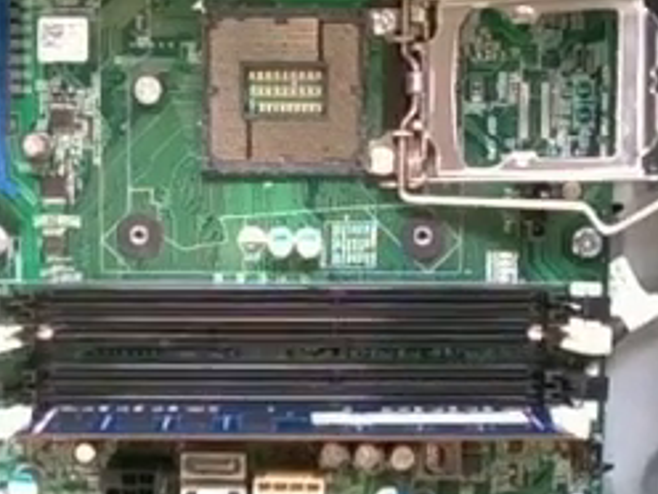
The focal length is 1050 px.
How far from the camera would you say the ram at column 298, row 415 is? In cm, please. I'd say 26.6 cm.
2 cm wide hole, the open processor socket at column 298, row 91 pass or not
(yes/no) no
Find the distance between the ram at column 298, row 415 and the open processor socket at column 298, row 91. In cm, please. Somewhere around 8.4 cm.
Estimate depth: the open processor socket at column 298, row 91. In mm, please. Approximately 274 mm.
